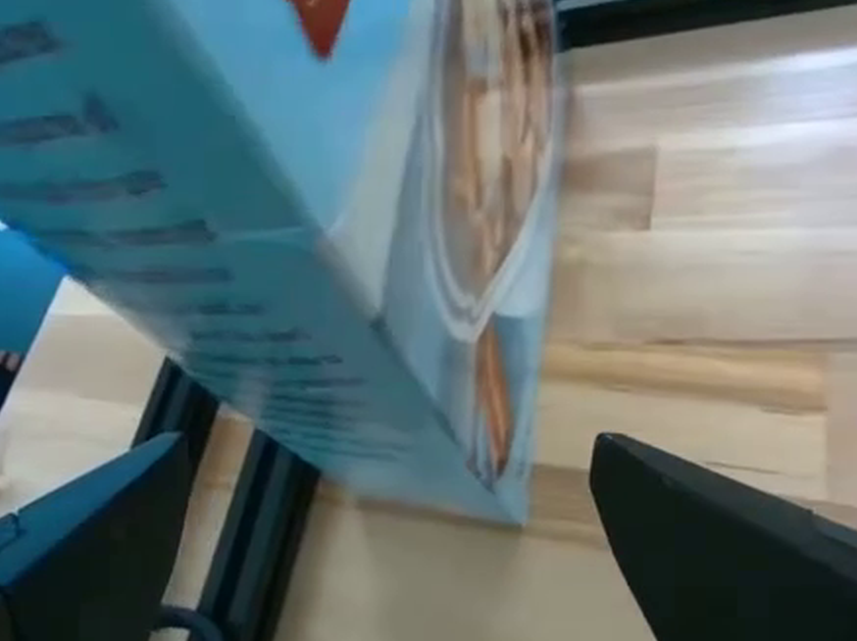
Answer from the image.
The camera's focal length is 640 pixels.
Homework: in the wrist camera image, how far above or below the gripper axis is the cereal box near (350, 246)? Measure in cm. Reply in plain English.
3.9 centimetres up relative to the gripper axis.
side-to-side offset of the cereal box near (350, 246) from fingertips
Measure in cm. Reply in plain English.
Around 0.8 centimetres left.
